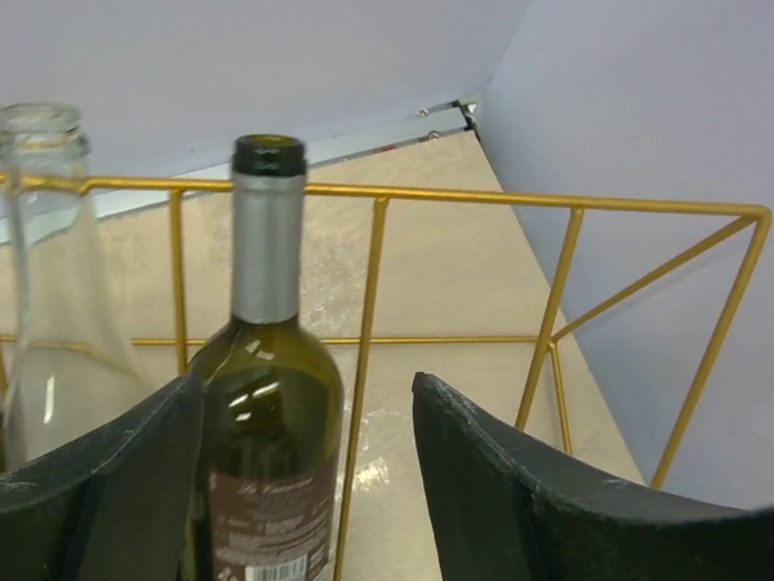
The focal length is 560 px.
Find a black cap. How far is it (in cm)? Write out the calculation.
Position in the image: (267, 155)
Edges: (232, 155), (305, 155)
Span in the image = 305 - 232 = 73 px
Actual span: about 2.6 cm
Distance from the camera = focal length * actual span / span in the image = 560 * 2.6 / 73 = 19.9 cm
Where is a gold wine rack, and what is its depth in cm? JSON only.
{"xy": [750, 216], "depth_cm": 23.7}
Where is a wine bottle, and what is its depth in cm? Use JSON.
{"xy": [257, 562], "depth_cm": 25.5}
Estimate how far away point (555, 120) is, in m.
0.43
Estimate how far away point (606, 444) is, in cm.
41.2
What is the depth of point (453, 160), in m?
0.49
